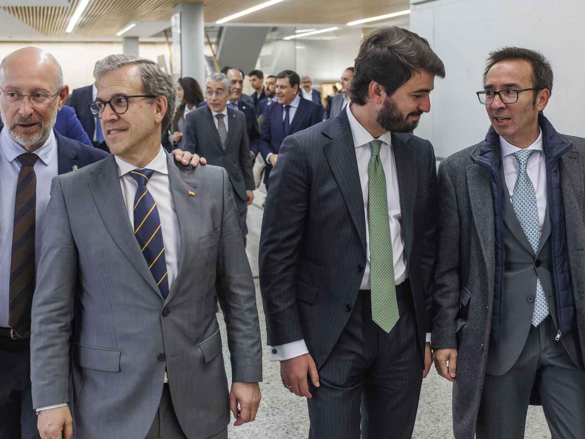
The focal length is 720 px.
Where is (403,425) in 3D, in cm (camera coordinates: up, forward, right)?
(-67, 234, 36)

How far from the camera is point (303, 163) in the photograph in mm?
2264

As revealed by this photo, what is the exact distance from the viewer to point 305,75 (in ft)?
66.2

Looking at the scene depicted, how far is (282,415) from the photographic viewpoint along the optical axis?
12.6 feet

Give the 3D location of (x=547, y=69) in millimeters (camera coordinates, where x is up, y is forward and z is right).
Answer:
(502, 2447, 854)

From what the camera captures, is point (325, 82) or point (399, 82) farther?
point (325, 82)

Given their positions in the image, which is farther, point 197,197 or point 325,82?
point 325,82

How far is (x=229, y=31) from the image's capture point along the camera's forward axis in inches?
759

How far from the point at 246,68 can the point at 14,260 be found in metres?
19.2

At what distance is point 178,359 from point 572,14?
10.7ft

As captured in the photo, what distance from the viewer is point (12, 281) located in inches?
79.2

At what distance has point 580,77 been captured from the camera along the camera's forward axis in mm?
4085

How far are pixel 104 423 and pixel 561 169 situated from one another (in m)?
1.61

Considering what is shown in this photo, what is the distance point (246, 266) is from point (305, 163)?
40 cm

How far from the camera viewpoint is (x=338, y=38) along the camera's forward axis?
20.5m

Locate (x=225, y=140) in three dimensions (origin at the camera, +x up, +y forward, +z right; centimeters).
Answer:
(70, 630, -59)

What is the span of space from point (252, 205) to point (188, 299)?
955cm

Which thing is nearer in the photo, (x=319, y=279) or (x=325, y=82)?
(x=319, y=279)

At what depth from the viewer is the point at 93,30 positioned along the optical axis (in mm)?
22503

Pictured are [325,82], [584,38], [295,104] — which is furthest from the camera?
[325,82]

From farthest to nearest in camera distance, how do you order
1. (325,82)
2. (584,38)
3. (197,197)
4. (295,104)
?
(325,82)
(295,104)
(584,38)
(197,197)

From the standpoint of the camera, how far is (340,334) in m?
2.26

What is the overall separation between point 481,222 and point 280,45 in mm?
18300
